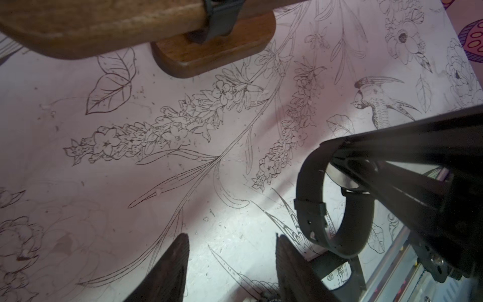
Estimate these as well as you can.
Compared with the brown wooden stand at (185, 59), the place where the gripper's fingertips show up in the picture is lower.
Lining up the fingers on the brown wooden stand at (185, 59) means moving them 40 mm left and 86 mm up.
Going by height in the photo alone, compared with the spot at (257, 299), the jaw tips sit higher.
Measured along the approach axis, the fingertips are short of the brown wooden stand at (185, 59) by 96 mm.
